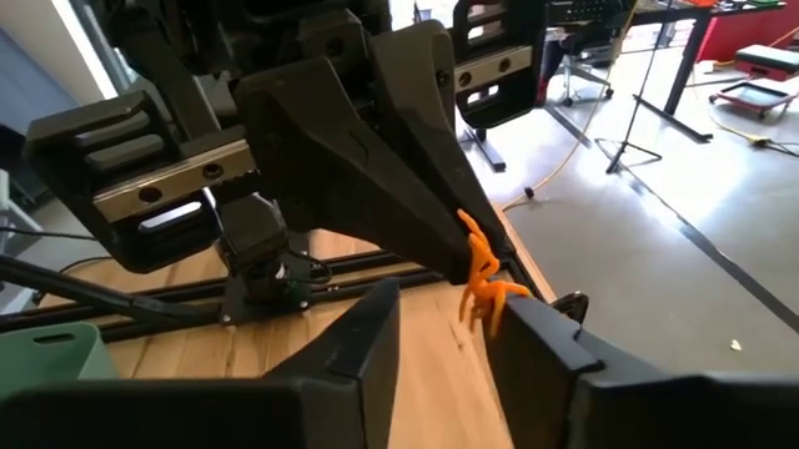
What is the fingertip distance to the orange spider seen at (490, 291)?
0.015m in a straight line.
